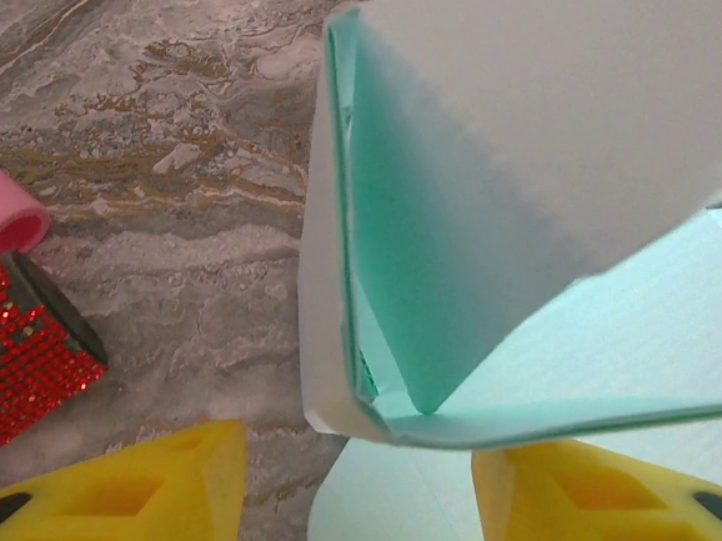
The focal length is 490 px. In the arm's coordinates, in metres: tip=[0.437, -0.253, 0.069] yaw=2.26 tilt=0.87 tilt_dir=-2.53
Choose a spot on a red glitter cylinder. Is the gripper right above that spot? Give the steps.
Red glitter cylinder: at (24, 351)
Where the gripper would land: (342, 459)
Gap right in the picture ≈ -0.071 m
Gap up in the picture ≈ 0.019 m
Picture right, in the arm's axes = (cos(yaw), sin(yaw)) = (cos(2.26), sin(2.26)) = (-0.636, 0.772)
Picture up, in the arm's axes = (-sin(yaw), cos(yaw)) = (-0.772, -0.636)
Move = gap right · picture right + gap up · picture up = -0.071 · (-0.636, 0.772) + 0.019 · (-0.772, -0.636) = (0.030, -0.067) m
New position = tip + move = (0.437, -0.253) + (0.030, -0.067) = (0.467, -0.320) m
Length of the move = √(0.030² + (-0.067)²) = 0.073 m
Lined up (within 0.02 m)? 0.073 ≥ 0.02, so no
